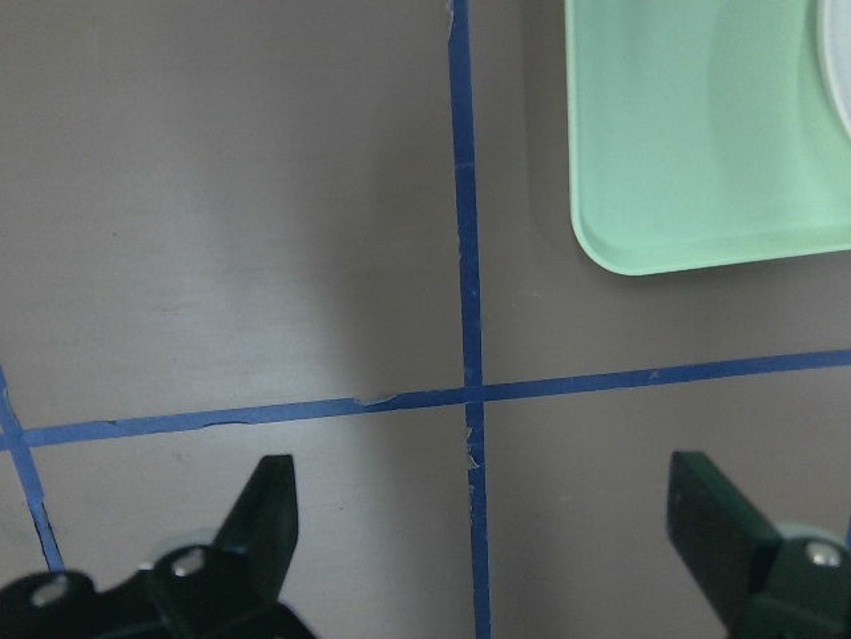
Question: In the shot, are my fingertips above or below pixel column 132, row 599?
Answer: above

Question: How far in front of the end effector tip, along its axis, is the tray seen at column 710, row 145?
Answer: around 169 mm

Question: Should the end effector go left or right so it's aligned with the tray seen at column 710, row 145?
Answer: right

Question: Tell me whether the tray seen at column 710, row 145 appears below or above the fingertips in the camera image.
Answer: above

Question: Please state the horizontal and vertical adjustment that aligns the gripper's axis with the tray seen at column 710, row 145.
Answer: 119 mm to the right; 90 mm up

